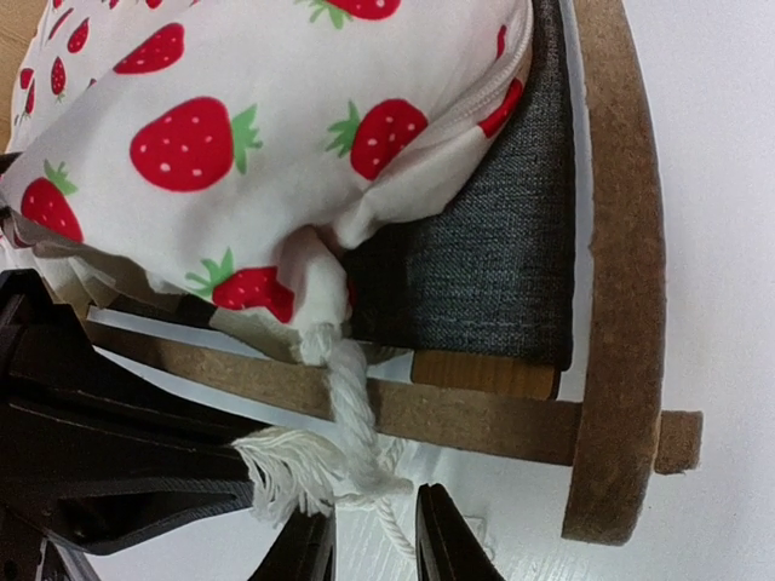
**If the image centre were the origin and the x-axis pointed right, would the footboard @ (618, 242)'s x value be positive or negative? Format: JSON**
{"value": "positive"}

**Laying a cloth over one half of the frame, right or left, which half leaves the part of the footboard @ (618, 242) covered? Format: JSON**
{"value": "right"}

